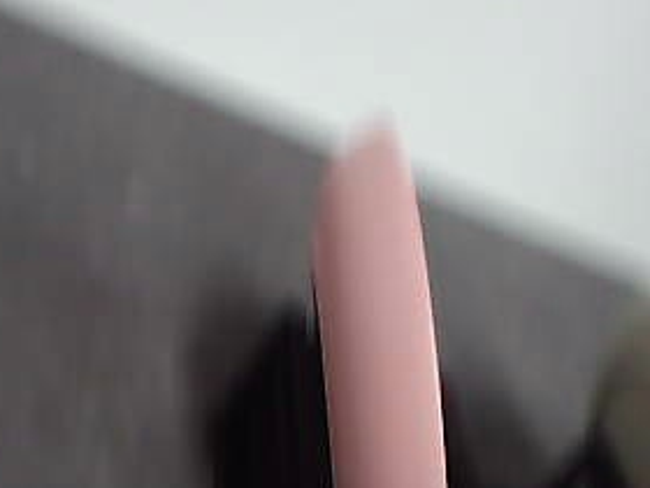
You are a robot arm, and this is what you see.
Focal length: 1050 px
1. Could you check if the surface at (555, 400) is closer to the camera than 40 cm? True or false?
false
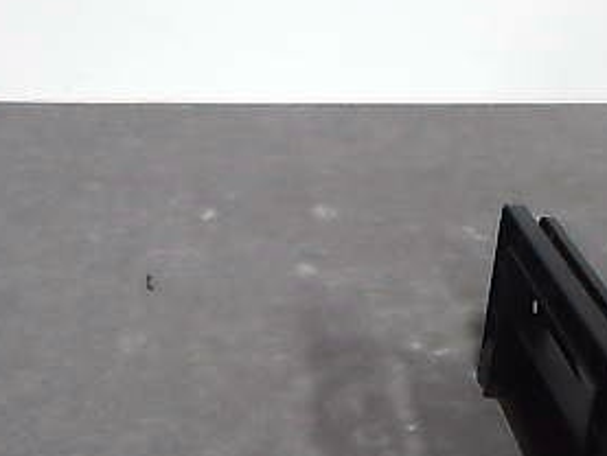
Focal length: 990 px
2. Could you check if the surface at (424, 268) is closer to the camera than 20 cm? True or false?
false
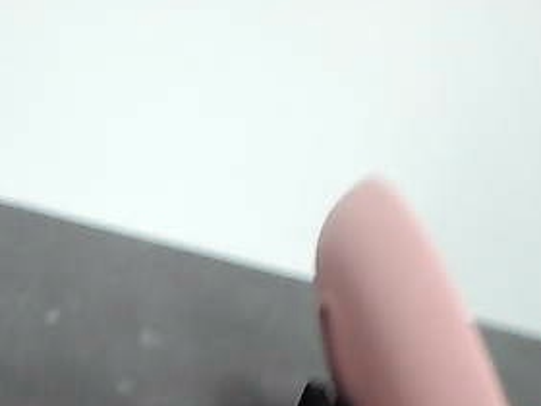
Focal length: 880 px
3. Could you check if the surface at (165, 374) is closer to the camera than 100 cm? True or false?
true
